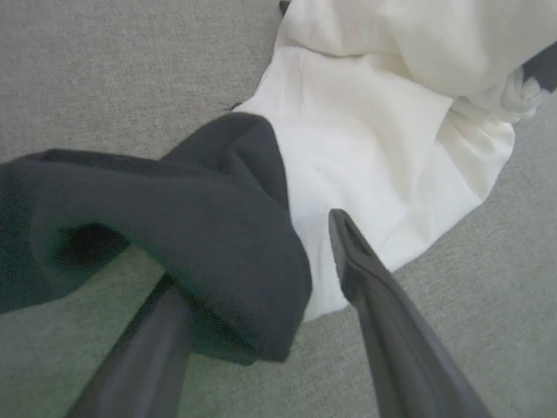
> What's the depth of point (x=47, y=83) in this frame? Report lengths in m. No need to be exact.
Its depth is about 0.12 meters.
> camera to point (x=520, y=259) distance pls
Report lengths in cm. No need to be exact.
Estimated at 19 centimeters.
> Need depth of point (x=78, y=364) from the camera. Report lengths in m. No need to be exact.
Somewhere near 0.10 meters.
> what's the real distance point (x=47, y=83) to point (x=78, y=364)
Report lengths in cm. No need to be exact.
approx 12 centimeters
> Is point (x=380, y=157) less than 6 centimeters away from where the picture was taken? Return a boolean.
False
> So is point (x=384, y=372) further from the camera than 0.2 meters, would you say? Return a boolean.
False
